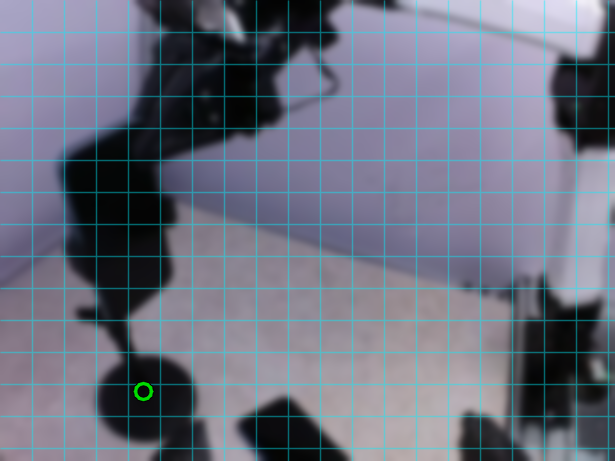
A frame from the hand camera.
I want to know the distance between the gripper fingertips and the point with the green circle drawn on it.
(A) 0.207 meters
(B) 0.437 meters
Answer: (B)
